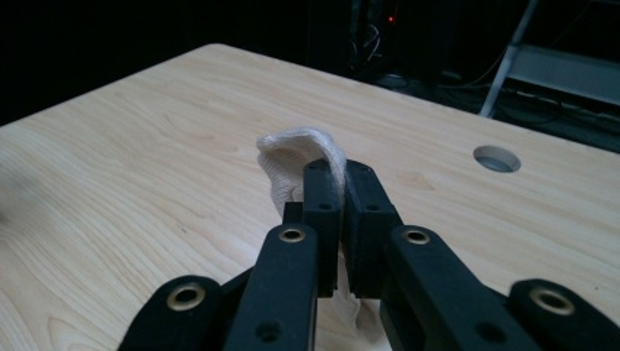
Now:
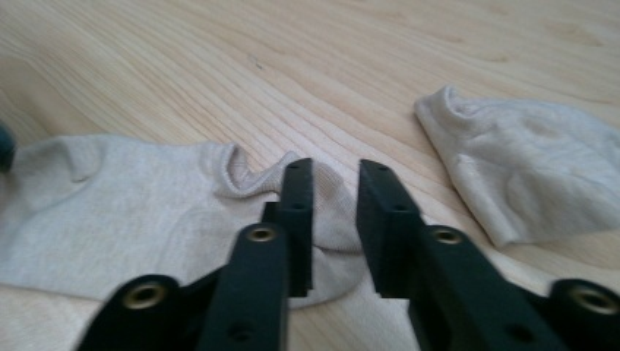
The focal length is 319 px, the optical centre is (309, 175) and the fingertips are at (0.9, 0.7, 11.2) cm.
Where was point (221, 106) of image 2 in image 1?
[151, 268]
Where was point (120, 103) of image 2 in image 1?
[74, 272]
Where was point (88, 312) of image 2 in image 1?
out of view
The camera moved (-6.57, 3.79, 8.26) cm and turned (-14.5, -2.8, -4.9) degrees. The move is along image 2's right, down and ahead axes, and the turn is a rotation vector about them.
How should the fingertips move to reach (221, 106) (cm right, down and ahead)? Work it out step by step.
Same point in image 1: (151, 268)
Lens distortion: small
Corrected for the turn = (151, 268) rotated by (14.5, 2.8, 4.9) degrees = (171, 172)
Shift in y = 172 − 106 = 66 px
Pixels from centre = 172 − 175 = -3 px
Depth = (focal length × move down − pixels from centre × move ahead) ÷ shift = (319 × 3.79 − (-3) × 8.26) ÷ 66 = (1209.01 − (-24.78)) ÷ 66 = 1233.79 ÷ 66 = 18.7 cm
Right of the camera = (x − centre x) × depth ÷ focal length = (221 − 309) × 18.7 ÷ 319 = -5.2 cm
Down from the camera = (y − centre y) × depth ÷ focal length = (106 − 175) × 18.7 ÷ 319 = -4.0 cm
From the fingertips = (right, down, depth) − fingertips = (-5.2, -4.0, 18.7) − (0.9, 0.7, 11.2) = (-6.1, -4.7, 7.5) cm
Between the fingers? no
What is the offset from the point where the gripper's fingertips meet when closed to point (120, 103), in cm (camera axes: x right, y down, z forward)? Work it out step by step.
Same point in image 1: (74, 272)
Lens distortion: small
Corrected for the turn = (74, 272) rotated by (14.5, 2.8, 4.9) degrees = (101, 169)
Shift in y = 169 − 103 = 66 px
Pixels from centre = 169 − 175 = -6 px
Depth = (focal length × move down − pixels from centre × move ahead) ÷ shift = (319 × 3.79 − (-6) × 8.26) ÷ 66 = (1209.01 − (-49.56)) ÷ 66 = 1258.57 ÷ 66 = 19.1 cm
Right of the camera = (x − centre x) × depth ÷ focal length = (120 − 309) × 19.1 ÷ 319 = -11.3 cm
Down from the camera = (y − centre y) × depth ÷ focal length = (103 − 175) × 19.1 ÷ 319 = -4.3 cm
From the fingertips = (right, down, depth) − fingertips = (-11.3, -4.3, 19.1) − (0.9, 0.7, 11.2) = (-12.2, -5.0, 7.9) cm
Between the fingers? no
